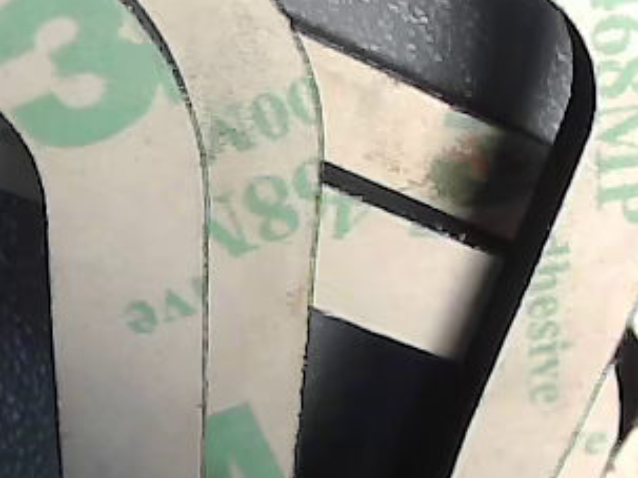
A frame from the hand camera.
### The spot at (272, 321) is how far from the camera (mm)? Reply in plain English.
From where the picture was taken, the spot at (272, 321) is about 110 mm away.

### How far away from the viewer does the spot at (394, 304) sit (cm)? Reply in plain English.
From the viewpoint of this photo, the spot at (394, 304) is 12.5 cm away.

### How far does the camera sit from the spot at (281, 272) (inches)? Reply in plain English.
Seen from the camera, the spot at (281, 272) lies at a depth of 4.2 in.

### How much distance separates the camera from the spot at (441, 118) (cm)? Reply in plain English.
The spot at (441, 118) appears at a camera distance of 12.4 cm.

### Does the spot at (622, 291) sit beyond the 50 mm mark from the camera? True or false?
true

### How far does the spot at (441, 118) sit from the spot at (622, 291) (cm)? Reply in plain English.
Taking depth into account, the spot at (622, 291) and the spot at (441, 118) are 2.1 cm apart.

